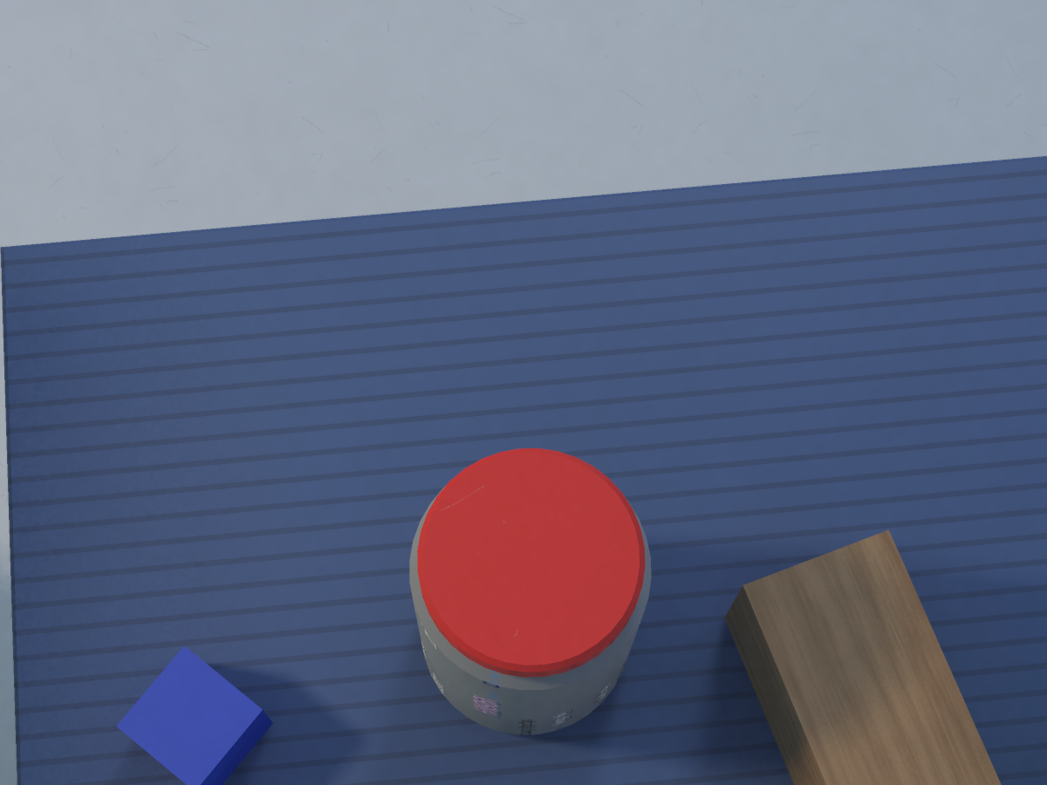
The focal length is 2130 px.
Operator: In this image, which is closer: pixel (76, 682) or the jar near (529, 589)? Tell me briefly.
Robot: the jar near (529, 589)
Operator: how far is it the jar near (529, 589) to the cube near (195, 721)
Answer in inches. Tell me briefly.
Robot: Just about 6.5 inches.
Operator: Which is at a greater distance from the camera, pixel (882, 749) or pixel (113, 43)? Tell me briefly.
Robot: Pixel (113, 43), I'd say.
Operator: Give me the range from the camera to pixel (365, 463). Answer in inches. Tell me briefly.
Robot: Pixel (365, 463) sits about 34.1 inches away.
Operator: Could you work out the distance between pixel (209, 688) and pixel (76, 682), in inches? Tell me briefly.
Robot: The distance is about 2.8 inches.
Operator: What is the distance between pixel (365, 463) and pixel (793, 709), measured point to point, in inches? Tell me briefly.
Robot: I'd say 8.1 inches.
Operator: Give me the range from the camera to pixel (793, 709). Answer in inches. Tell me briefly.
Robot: 30.6 inches.
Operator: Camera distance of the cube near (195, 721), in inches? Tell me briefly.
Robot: The camera is 31.4 inches from the cube near (195, 721).
